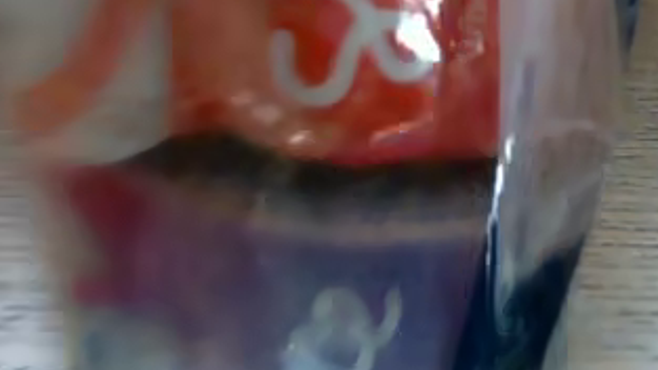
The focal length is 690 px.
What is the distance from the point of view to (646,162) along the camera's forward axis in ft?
0.379

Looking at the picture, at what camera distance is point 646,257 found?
0.123m

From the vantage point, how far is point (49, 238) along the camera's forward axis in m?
0.144

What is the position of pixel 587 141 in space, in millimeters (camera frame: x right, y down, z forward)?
(46, -8, 116)

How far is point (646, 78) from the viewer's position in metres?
0.110

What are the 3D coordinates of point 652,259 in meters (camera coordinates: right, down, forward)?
(0.062, 0.015, 0.123)

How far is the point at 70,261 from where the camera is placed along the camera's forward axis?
145 millimetres

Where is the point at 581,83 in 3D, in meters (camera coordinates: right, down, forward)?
(0.043, -0.018, 0.112)

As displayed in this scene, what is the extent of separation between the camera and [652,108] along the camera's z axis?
0.365 feet

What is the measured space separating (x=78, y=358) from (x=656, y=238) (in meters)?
0.119

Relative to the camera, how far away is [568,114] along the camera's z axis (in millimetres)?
114

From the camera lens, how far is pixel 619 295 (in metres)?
0.127

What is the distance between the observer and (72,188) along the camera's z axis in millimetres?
138
